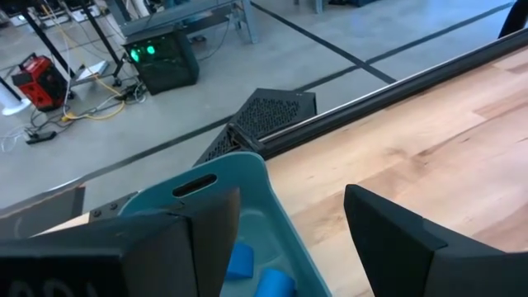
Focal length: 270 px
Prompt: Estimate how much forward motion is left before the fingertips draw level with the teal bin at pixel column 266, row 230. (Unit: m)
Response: 0.148 m

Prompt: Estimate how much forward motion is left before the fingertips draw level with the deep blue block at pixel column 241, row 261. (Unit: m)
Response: 0.102 m

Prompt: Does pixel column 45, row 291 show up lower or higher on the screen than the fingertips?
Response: lower

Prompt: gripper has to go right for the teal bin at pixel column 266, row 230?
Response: no

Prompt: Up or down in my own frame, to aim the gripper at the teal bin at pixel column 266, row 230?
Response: down

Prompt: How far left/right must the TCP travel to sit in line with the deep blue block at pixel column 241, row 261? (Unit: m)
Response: 0.034 m to the left

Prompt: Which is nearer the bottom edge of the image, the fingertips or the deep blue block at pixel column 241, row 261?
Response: the deep blue block at pixel column 241, row 261

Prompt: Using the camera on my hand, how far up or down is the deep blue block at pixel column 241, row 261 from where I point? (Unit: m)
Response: 0.125 m down

